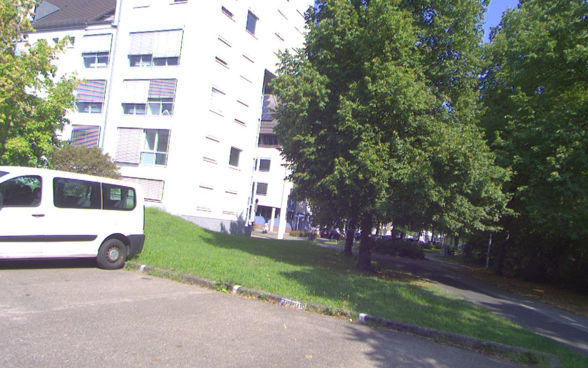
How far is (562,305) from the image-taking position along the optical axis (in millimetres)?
12496

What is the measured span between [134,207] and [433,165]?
26.0 feet

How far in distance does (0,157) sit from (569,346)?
55.6 feet

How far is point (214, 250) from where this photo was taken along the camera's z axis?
15.0 metres

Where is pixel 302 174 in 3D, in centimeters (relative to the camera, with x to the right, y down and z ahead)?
(26, -26, 1278)

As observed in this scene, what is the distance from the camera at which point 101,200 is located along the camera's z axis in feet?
28.2

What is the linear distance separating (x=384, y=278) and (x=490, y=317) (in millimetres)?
5233

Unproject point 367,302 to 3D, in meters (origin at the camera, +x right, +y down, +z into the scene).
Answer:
(1.47, 2.27, 8.05)

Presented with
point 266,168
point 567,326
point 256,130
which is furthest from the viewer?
point 266,168

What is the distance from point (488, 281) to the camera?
17.6m

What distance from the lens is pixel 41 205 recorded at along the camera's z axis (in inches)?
303

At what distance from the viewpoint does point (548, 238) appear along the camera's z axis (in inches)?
872

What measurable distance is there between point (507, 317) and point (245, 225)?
22998 mm

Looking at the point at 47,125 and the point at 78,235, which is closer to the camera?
the point at 78,235

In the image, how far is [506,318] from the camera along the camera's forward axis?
8.62 metres

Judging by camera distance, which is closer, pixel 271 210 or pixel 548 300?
pixel 548 300

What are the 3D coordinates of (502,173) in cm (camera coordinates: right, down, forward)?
(634, -28, 1265)

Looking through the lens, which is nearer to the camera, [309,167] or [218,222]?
[309,167]

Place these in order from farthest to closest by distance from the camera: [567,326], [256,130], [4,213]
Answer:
[256,130]
[567,326]
[4,213]

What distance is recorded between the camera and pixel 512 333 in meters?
7.06

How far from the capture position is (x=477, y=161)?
10.5 m

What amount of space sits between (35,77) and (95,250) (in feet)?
27.4

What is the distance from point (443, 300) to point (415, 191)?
2783 mm
